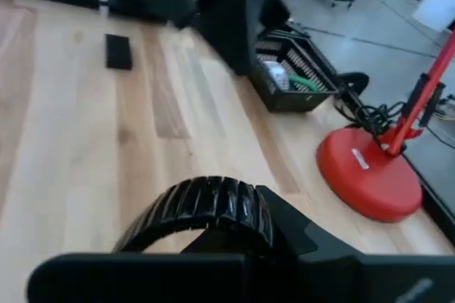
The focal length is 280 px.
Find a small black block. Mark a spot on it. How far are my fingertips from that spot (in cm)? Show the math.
Where the fingertips would meet: pixel (256, 197), depth ≈ 10.9 cm
Small black block: pixel (117, 43), depth ≈ 39.3 cm
Forward = object depth − fingertip depth = 39.3 − 10.9 = 28.4 cm
Right of the fingertips ≈ -16.7 cm
Down from the fingertips ≈ -16.8 cm
Total distance = √(forward² + right² + down²) = √(28.4² + (-16.7)² + (-16.8)²) = 37.0 cm
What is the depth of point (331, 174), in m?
0.359
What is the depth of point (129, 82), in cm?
37.1
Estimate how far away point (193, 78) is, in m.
0.425
